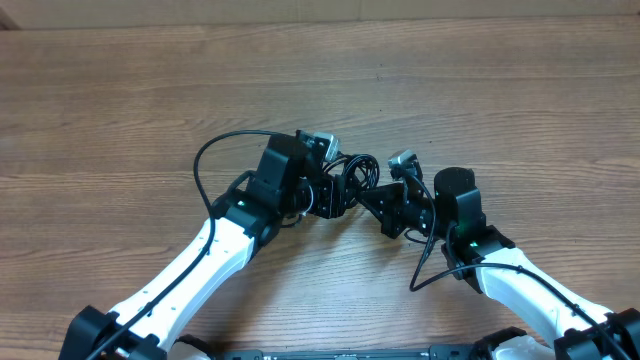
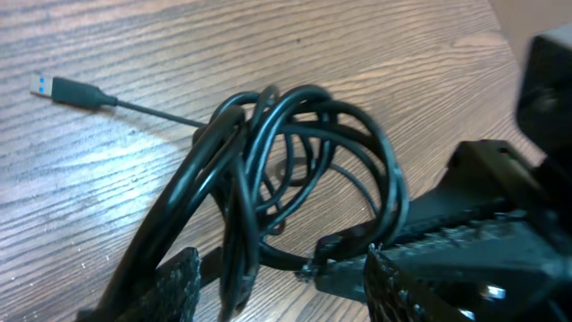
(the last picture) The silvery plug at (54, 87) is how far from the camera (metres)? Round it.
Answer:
0.19 m
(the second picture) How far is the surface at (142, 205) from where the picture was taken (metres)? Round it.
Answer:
0.20 m
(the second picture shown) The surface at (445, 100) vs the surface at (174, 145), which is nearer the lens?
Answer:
the surface at (174, 145)
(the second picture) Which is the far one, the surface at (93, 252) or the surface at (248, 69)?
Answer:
the surface at (248, 69)
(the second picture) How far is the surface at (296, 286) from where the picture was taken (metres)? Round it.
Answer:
0.25 m
